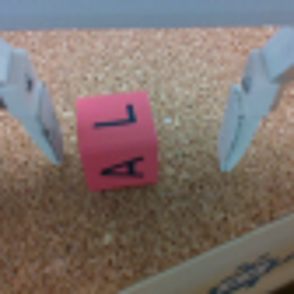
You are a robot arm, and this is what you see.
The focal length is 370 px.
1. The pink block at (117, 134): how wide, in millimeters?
The span of the pink block at (117, 134) from edge to edge is 34 mm.
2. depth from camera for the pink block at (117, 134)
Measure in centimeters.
The estimated depth of the pink block at (117, 134) from the camera is 16.5 cm.
